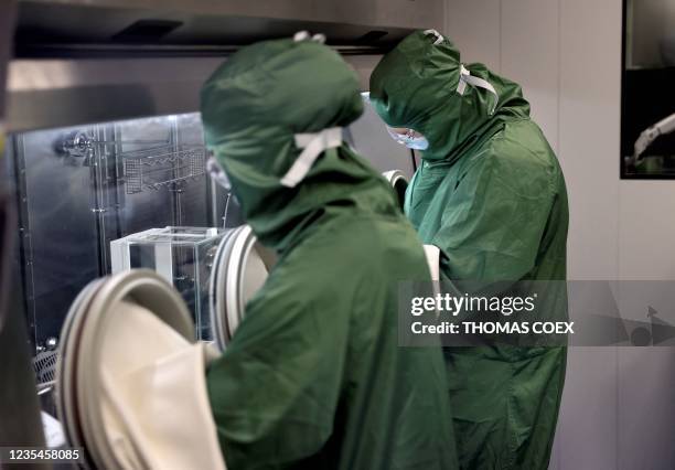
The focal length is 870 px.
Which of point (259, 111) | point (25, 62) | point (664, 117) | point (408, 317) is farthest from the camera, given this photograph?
point (664, 117)

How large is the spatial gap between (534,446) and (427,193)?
0.62 metres

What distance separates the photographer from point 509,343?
1.86m

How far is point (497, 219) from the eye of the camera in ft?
5.73

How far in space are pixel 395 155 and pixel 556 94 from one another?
58 cm

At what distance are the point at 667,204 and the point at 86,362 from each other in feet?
6.57

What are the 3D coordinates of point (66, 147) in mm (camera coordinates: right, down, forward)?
(-432, -140, 1381)

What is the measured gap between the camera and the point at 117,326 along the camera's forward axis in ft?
3.64

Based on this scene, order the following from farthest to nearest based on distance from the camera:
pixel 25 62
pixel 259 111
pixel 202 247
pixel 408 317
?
pixel 202 247, pixel 408 317, pixel 259 111, pixel 25 62

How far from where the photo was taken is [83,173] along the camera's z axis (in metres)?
1.44

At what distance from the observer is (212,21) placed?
3.96ft

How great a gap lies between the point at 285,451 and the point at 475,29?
182 centimetres

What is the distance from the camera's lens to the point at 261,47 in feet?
3.87

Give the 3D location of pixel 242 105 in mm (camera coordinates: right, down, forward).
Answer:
(-125, -169, 1130)

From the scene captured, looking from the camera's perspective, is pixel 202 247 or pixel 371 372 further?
pixel 202 247

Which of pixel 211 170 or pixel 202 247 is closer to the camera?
pixel 211 170

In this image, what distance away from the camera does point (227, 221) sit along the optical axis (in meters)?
1.80

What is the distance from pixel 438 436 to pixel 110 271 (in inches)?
24.4

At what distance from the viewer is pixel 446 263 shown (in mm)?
1736

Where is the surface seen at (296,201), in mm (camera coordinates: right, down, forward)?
(-57, -46, 1194)

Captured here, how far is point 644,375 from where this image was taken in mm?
2660

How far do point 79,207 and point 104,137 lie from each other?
0.42 feet
